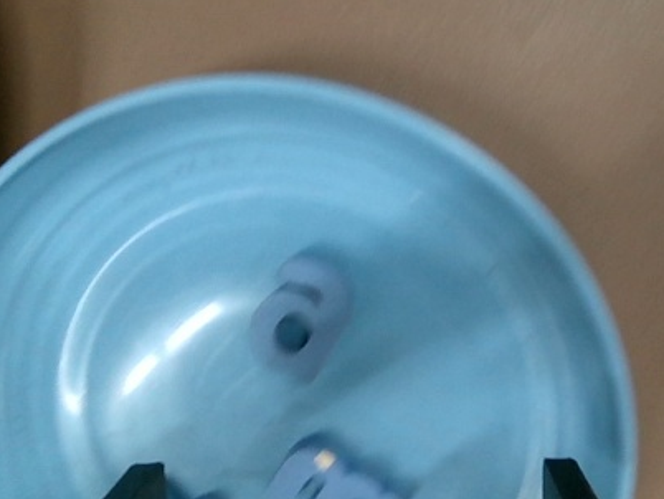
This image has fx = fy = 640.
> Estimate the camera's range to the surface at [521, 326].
17.6 centimeters
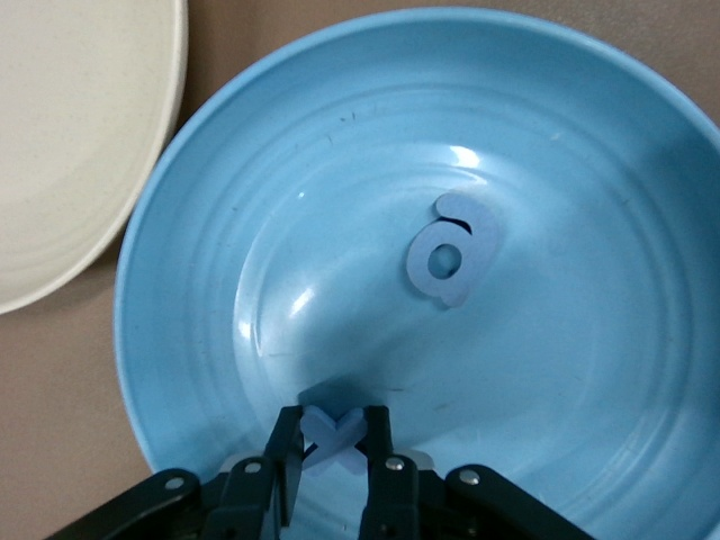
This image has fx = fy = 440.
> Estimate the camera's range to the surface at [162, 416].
15.4 centimeters
